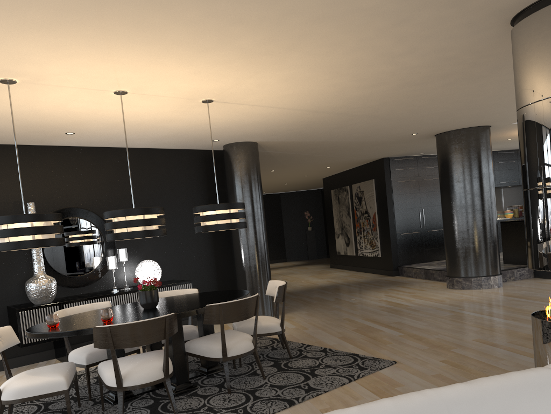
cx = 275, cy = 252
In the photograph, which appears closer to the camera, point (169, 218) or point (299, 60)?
point (299, 60)

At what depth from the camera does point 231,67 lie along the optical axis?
3905mm

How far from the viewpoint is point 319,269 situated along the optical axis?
14507 millimetres

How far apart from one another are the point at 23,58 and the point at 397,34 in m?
2.70

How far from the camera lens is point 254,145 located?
7.33 meters

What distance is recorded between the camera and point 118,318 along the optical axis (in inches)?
156

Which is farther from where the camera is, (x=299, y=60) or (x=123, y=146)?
(x=123, y=146)

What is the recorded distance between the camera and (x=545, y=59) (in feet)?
10.5

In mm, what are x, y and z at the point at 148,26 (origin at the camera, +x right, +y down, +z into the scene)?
(-802, -1431, 3008)

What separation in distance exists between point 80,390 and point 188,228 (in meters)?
3.29

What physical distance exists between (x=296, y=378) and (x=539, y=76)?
3.03 meters

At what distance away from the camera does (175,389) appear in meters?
4.19

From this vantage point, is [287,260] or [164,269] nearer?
[164,269]

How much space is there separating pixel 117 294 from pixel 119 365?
2.47m

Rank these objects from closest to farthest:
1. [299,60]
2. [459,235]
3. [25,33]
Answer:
[25,33], [299,60], [459,235]

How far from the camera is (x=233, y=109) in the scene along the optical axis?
5.25 meters

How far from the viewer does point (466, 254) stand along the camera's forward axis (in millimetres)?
8156

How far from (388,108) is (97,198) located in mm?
4032

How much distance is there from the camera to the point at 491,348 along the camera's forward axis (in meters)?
4.68

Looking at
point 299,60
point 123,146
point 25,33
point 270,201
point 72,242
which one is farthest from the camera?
point 270,201

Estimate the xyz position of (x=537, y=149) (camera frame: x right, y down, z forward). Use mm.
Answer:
(1840, -725, 3332)

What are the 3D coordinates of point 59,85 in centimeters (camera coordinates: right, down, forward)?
(-180, -138, 395)

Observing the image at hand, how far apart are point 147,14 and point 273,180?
10.9 m
